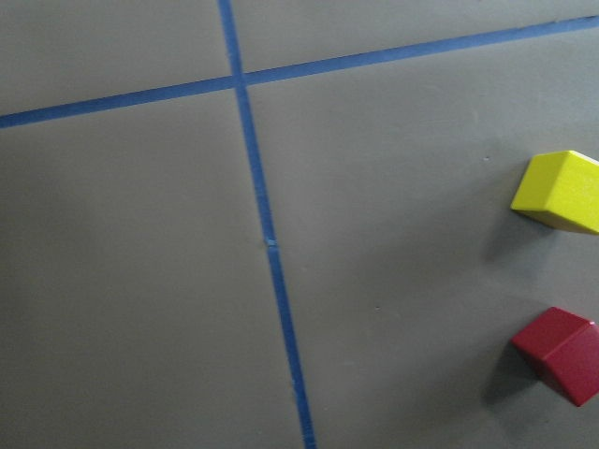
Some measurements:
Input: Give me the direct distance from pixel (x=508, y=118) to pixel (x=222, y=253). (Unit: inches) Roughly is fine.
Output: Approx. 10 inches.
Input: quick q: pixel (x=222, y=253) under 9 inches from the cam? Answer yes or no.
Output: No.
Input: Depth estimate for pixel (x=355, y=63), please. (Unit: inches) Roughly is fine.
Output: Approx. 14 inches.
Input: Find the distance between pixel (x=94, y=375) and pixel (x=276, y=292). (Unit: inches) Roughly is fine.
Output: Approx. 6 inches.
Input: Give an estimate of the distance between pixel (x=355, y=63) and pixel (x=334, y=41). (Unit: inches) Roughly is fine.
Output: Approx. 1 inch.
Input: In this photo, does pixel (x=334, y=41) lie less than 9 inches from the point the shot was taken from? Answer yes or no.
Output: No.
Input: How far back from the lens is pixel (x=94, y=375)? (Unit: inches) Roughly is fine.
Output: Approx. 14 inches.
